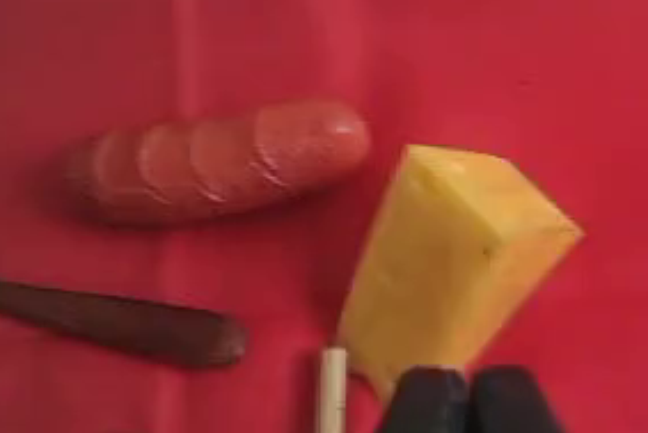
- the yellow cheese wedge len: 6.6 centimetres.
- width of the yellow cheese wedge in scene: 4.1 centimetres.
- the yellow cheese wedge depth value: 26.7 centimetres.
